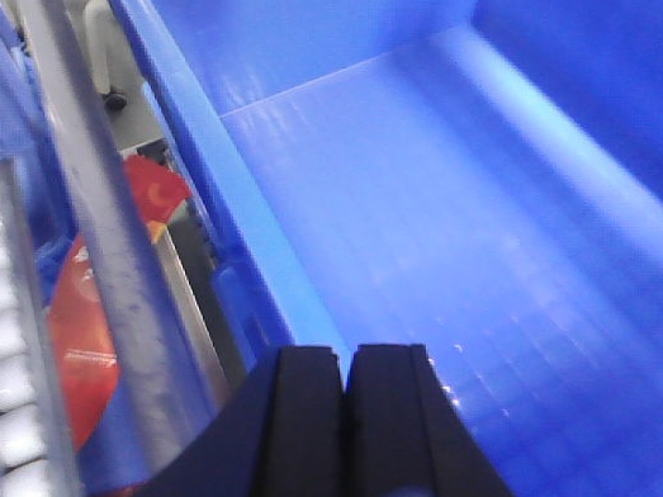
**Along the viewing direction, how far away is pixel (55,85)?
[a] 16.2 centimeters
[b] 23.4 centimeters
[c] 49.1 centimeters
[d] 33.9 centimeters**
c

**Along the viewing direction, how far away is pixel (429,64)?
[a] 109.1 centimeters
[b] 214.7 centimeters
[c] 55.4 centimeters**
c

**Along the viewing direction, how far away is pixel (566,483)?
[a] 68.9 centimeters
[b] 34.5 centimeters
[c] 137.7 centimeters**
b

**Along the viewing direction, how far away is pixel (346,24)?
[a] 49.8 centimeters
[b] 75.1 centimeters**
a

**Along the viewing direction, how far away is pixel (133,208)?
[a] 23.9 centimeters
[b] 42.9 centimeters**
b

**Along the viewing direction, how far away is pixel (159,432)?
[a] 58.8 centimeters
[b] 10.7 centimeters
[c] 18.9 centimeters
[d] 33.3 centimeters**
d

